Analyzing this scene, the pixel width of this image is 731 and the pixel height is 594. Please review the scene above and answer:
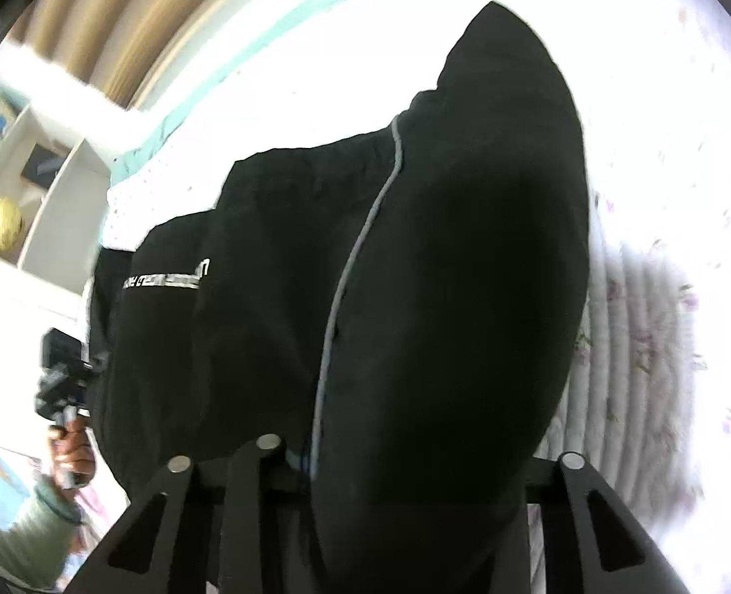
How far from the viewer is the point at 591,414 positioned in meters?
0.09

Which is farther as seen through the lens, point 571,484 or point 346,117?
point 346,117

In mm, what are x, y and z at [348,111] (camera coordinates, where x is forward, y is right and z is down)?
(243, -16, -170)

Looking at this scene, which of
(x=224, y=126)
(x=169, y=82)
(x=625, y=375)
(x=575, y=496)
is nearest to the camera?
(x=575, y=496)

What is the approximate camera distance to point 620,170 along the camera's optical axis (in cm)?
10.4

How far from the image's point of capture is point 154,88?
56.9cm

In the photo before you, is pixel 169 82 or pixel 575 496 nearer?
pixel 575 496

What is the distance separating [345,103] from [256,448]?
28.9cm

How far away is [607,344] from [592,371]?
0.01 m

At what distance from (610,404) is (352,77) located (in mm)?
346

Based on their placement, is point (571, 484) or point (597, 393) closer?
point (571, 484)

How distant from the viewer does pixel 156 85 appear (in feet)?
1.84

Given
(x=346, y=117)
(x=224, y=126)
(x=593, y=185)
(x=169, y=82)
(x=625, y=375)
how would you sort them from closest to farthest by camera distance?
1. (x=625, y=375)
2. (x=593, y=185)
3. (x=346, y=117)
4. (x=224, y=126)
5. (x=169, y=82)

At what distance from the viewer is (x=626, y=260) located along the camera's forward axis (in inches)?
3.78

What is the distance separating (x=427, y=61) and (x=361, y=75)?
0.08m

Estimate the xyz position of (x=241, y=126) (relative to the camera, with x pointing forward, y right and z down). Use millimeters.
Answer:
(376, -185, -252)

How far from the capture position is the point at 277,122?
315 mm

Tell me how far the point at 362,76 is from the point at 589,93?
0.717 ft

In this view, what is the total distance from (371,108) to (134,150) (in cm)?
104.8

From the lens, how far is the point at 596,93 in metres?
0.12

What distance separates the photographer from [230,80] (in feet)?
1.55

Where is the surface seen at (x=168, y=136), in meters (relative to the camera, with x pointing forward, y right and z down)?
(0.621, -0.540, -0.440)

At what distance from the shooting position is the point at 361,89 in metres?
0.25
